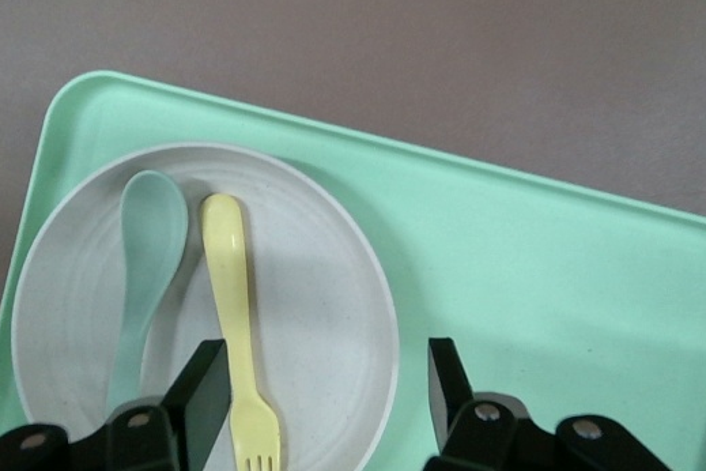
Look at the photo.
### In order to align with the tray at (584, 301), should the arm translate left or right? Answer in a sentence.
Relative to my fingers, the tray is on my right.

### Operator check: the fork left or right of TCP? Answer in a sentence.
Relative to the end effector, the fork falls on the left.

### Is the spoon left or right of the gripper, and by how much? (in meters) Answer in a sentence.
The left/right gap between the gripper fingers and the spoon measures 0.096 m left.

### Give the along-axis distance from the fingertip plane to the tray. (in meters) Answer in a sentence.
The approach depth from the fingertips to the tray is about 0.093 m.

